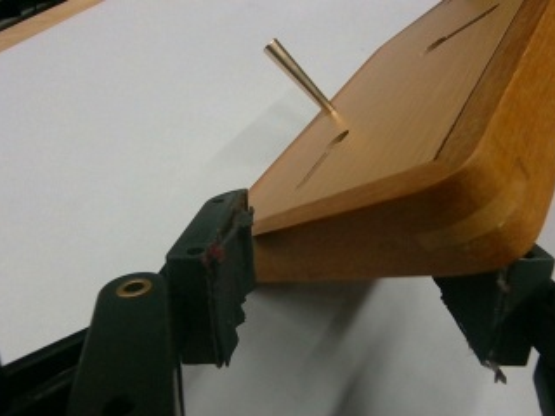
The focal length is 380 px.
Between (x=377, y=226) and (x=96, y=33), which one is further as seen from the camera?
(x=96, y=33)

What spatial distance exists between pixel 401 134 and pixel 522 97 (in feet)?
0.07

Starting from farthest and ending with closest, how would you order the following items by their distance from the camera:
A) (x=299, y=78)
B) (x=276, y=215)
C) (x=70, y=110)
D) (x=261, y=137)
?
(x=70, y=110), (x=261, y=137), (x=299, y=78), (x=276, y=215)

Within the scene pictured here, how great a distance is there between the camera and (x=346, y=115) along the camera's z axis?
14.5 centimetres

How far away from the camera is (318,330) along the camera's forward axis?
0.455 feet

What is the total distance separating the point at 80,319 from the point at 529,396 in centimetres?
16.5

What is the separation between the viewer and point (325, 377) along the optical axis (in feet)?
0.42

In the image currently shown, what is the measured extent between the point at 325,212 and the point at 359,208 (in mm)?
10

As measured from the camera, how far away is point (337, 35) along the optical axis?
268mm

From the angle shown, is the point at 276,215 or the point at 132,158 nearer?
the point at 276,215

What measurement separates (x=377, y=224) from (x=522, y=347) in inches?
1.61

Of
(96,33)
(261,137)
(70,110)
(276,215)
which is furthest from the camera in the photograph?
(96,33)

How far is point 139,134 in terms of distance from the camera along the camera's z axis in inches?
8.85

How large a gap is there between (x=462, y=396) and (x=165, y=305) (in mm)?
106

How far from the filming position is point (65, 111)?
24.8 centimetres

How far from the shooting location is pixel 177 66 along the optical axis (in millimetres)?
266

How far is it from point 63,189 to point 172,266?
0.528 ft

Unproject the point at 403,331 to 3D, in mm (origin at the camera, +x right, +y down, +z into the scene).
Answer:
(46, 45, 134)

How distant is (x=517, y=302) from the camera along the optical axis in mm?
69

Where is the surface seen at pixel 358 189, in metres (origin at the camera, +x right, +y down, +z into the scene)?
(0.015, -0.003, 0.069)

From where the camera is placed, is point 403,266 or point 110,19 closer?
point 403,266

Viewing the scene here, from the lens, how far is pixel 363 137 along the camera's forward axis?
0.09 m

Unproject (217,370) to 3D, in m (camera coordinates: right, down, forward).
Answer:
(-0.021, 0.058, 0.135)
